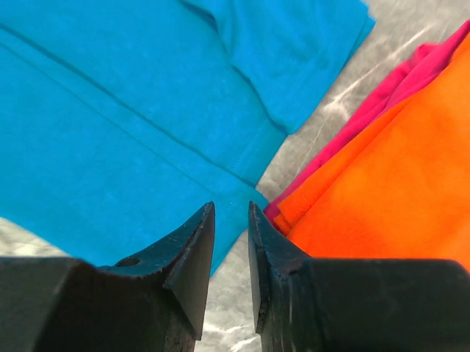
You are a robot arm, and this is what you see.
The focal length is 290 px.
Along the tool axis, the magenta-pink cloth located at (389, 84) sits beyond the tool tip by ten centimetres.
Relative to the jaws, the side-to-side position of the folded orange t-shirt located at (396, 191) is ten centimetres to the right.
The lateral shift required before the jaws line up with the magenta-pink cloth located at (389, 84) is eleven centimetres to the right.
